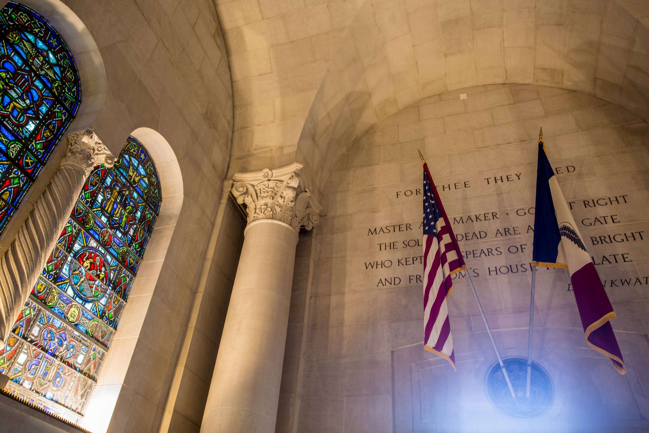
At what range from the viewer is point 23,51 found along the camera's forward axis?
6.44 m

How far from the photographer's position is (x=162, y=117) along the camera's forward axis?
836cm

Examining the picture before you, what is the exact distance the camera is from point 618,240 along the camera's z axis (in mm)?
8688

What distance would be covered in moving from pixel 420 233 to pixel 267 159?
334 centimetres

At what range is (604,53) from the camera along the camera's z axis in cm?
1040

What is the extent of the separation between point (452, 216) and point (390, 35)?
418 centimetres

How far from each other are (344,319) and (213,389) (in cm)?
273

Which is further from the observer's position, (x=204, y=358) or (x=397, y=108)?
(x=397, y=108)

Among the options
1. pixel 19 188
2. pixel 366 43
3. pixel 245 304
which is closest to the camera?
pixel 19 188

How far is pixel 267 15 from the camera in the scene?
10.3 m

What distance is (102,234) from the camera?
23.9 ft

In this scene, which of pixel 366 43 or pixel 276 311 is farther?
pixel 366 43

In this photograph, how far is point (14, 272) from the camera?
538 centimetres

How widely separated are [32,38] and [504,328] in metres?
7.97

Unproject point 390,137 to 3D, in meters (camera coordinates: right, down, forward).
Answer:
(1.53, -1.83, 11.85)

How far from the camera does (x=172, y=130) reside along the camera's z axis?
8.57 m

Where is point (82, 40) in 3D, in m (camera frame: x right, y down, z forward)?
(-3.33, -2.42, 7.04)

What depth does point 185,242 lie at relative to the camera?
855cm

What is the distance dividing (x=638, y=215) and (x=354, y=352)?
552 centimetres

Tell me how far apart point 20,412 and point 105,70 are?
4.50 metres

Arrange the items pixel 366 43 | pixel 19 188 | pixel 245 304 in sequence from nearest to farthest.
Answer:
pixel 19 188 → pixel 245 304 → pixel 366 43

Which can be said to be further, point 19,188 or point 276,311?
point 276,311

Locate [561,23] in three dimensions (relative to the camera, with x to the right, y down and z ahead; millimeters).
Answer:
(4901, -3990, 10562)
